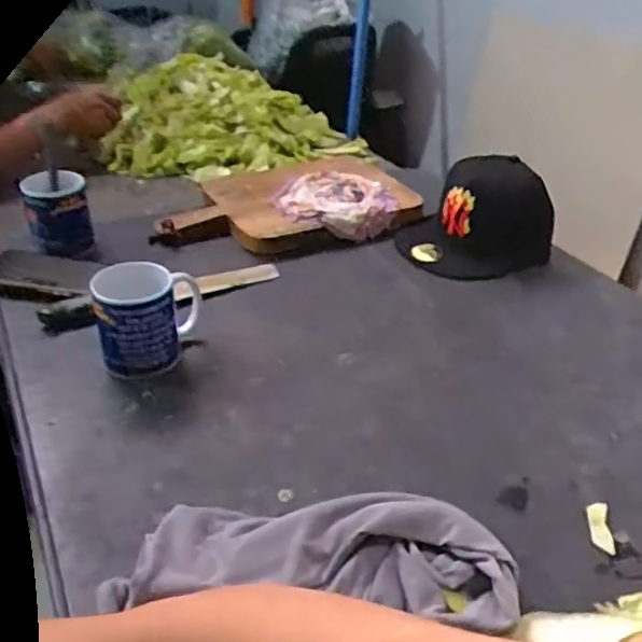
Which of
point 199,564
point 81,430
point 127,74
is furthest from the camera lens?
point 127,74

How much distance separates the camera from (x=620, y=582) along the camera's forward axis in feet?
1.657

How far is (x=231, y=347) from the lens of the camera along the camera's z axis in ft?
2.450

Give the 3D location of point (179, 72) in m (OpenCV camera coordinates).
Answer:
(-0.291, -0.511, 1.379)

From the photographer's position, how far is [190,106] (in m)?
1.292

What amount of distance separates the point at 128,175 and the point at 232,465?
781 mm

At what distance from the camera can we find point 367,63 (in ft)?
6.216

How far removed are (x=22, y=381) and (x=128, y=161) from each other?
0.642 meters

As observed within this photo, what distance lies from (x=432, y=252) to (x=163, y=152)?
57.4 cm

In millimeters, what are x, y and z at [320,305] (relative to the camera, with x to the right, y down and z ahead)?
(-1, -19, 825)

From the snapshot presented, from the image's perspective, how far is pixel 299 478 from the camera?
588 mm

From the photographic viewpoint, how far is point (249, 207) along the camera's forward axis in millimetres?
986

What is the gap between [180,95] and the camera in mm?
1300

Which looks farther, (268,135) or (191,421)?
(268,135)

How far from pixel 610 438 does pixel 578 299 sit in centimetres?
26.9

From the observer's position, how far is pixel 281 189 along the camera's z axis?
1.040 metres

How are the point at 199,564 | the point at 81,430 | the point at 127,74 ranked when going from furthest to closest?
the point at 127,74, the point at 81,430, the point at 199,564

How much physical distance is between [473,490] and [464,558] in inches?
3.60

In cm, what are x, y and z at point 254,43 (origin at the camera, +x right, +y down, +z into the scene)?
(-20.2, -84.8, 204.8)

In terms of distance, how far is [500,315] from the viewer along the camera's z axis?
83.5cm

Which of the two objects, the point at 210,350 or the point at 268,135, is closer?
the point at 210,350

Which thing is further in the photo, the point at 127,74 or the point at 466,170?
the point at 127,74

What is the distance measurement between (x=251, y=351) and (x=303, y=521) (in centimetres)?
27.1
